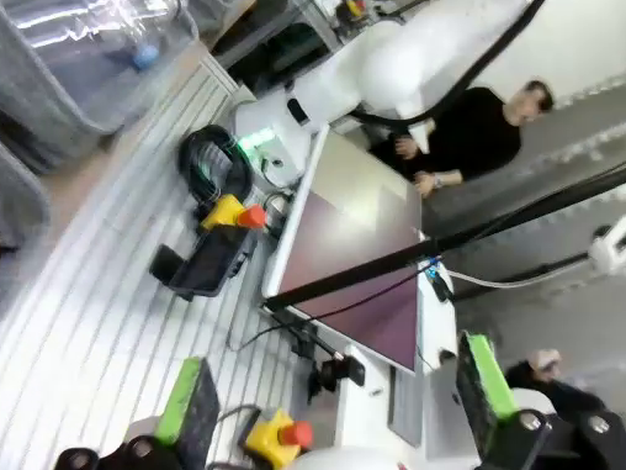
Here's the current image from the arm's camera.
From where the picture was taken, the spot at (407, 36) is about 71.3 centimetres away.
From where the picture was taken, the spot at (317, 239) is about 91.5 centimetres away.
From where the picture was taken, the spot at (449, 244) is about 51.9 centimetres away.
From where the picture was taken, the spot at (272, 412) is about 68.3 centimetres away.
From where the picture was taken, the spot at (68, 433) is about 43.2 centimetres away.
From where the picture was taken, the spot at (515, 448) is about 8.3 centimetres away.
The estimated distance from the spot at (407, 36) to the spot at (449, 244) is 40.5 centimetres.
